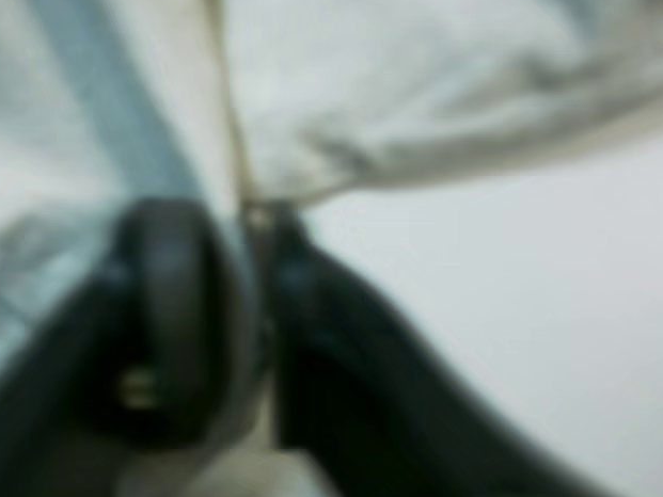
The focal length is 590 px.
camera-to-pixel (x=178, y=290) distance: 88 millimeters.
pixel (x=1, y=187) depth value: 112 millimeters.
viewer distance to pixel (x=290, y=470): 125 millimeters.
pixel (x=221, y=25) depth value: 119 millimeters.
farther from camera (pixel (x=429, y=434) vs pixel (x=549, y=267)): Pixel (x=549, y=267).
measured depth of pixel (x=635, y=471): 130 millimeters.
pixel (x=635, y=471) to pixel (x=178, y=290) straight line: 103 millimeters.
